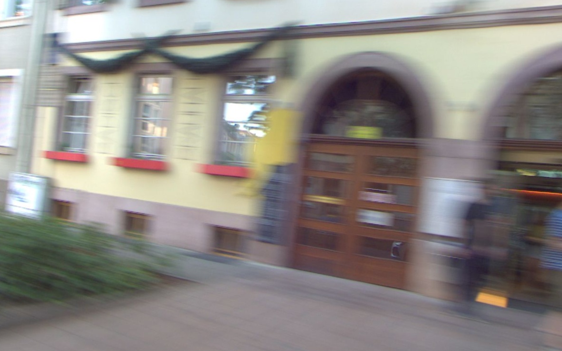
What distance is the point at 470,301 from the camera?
6.35m

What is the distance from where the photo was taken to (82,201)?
36.6 ft

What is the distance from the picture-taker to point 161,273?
273 inches

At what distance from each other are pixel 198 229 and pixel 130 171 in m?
2.33

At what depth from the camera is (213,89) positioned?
9800 millimetres

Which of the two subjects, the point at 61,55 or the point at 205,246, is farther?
the point at 205,246

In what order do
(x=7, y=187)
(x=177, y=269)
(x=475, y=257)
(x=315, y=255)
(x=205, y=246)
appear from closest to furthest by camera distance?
(x=475, y=257), (x=177, y=269), (x=315, y=255), (x=205, y=246), (x=7, y=187)

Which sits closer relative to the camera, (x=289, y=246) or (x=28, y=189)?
(x=289, y=246)

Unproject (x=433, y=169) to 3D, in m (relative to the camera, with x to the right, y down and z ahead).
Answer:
(2.45, -0.09, 7.71)

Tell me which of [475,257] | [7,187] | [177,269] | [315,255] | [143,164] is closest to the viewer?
[475,257]

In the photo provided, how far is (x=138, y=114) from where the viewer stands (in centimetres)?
1086

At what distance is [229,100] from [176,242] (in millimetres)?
3062

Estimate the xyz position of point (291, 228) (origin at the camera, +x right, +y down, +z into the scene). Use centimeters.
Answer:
(20, 98, 897)

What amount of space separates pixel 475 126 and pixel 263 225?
397 centimetres

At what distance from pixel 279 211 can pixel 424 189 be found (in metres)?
2.57

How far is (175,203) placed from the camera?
9.97 metres

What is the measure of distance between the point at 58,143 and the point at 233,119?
4956 millimetres

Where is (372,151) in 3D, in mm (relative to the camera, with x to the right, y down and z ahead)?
(1618, -404, 8458)

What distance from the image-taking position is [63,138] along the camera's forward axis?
1193 centimetres

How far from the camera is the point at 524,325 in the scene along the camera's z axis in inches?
250

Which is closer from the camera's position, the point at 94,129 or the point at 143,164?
the point at 143,164

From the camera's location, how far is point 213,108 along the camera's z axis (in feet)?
31.8

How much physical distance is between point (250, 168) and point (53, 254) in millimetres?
4675
